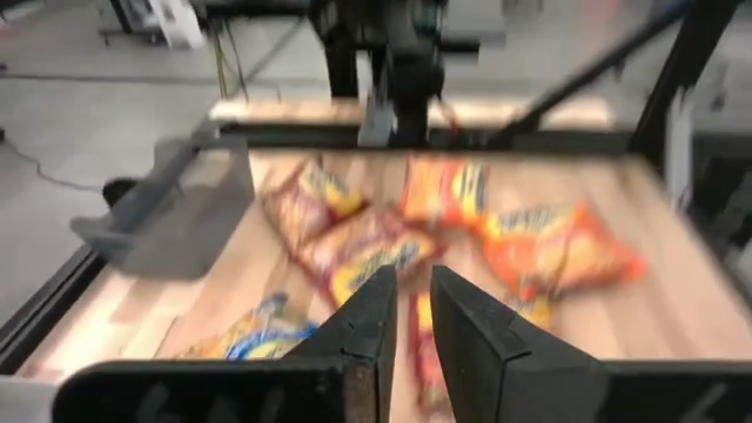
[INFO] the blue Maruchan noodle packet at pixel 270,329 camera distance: 34.9 cm
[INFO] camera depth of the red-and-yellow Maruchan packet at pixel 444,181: 51.6 cm
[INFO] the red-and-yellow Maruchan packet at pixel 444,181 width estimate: 10.9 cm
